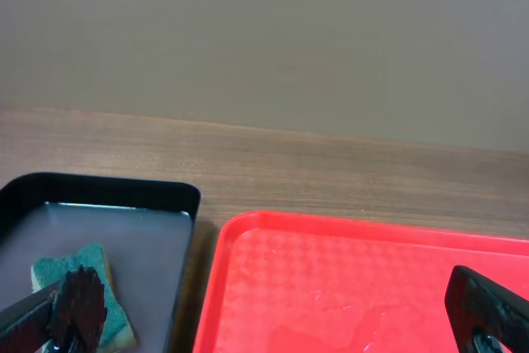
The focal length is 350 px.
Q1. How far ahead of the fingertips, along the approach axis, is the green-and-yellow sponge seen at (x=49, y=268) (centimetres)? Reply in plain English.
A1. That'd be 12.7 cm.

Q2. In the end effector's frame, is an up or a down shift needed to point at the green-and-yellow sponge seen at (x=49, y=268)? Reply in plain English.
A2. You'd move down.

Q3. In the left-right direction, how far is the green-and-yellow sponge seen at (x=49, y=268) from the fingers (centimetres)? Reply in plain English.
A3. About 17.1 cm to the left.

